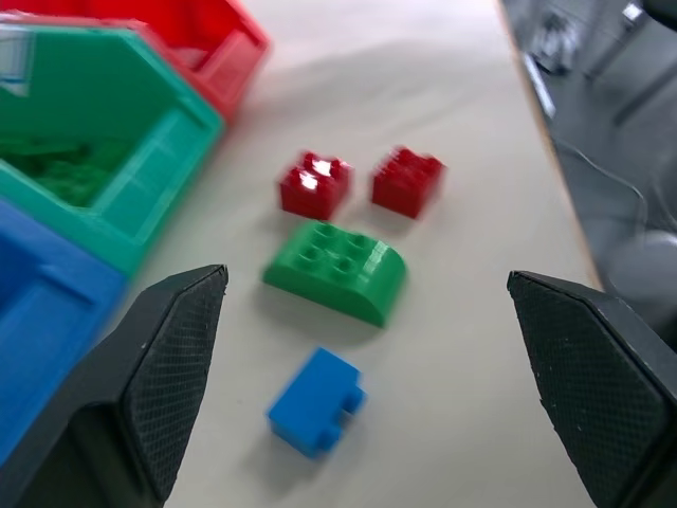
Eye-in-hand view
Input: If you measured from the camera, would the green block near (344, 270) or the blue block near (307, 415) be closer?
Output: That's the blue block.
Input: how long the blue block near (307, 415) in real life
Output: Around 3.3 centimetres long.
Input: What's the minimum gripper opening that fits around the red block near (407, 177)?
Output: Somewhere near 3.3 centimetres.
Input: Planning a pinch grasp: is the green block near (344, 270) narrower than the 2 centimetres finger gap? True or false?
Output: false
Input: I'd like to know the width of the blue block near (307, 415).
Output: It measures about 2.2 centimetres.
